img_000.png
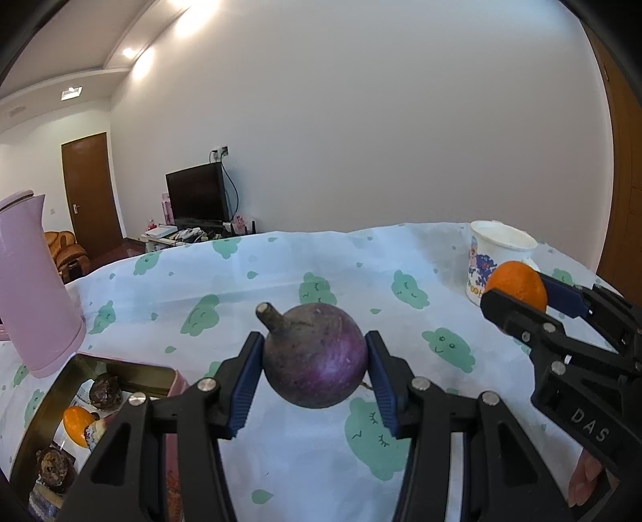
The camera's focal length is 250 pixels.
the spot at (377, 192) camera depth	46.6 in
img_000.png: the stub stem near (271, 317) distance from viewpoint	3.6 in
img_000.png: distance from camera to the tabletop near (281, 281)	12.3 in
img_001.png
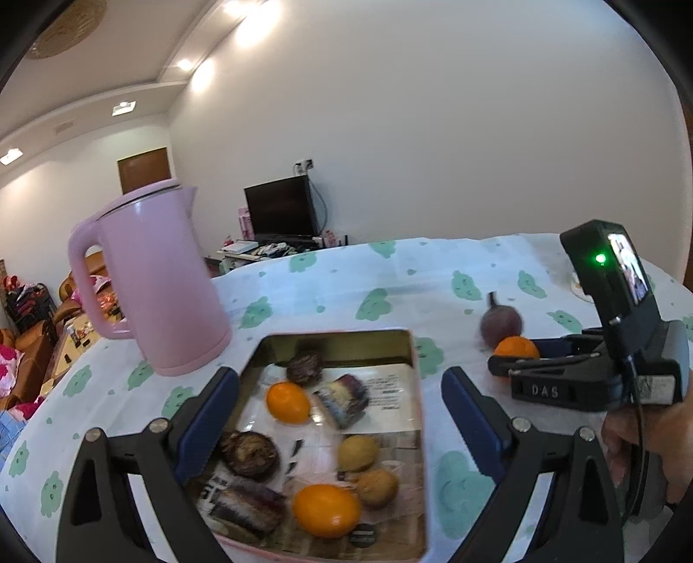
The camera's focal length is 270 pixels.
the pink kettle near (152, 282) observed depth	9.5 in
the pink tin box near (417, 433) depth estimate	7.1 in
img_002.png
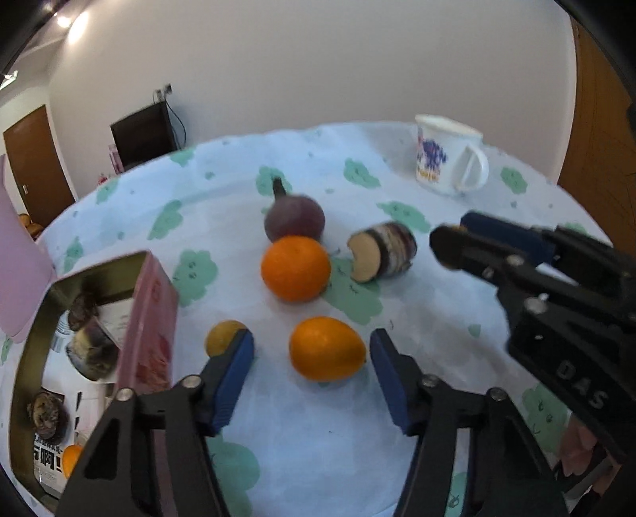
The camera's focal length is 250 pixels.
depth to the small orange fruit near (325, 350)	4.5 in
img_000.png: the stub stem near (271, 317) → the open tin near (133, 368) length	6.2 in
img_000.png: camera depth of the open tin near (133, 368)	5.9 in
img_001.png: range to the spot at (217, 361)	11.9 in
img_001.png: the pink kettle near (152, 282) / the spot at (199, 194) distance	134.3 in
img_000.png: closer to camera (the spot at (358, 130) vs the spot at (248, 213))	The spot at (358, 130)
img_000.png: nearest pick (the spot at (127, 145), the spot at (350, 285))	The spot at (350, 285)
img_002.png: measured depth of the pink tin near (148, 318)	4.8 in
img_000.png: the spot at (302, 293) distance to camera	12.0 in
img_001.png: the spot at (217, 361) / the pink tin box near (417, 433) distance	9.7 in
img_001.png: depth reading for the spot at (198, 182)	111.3 in
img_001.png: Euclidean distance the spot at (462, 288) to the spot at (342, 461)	12.1 in
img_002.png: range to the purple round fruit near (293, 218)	7.0 in
